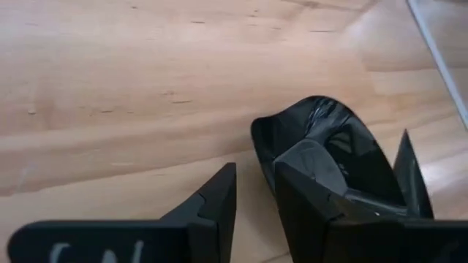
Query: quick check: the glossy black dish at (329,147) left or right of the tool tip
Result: right
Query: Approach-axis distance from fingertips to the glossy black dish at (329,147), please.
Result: 3.5 centimetres
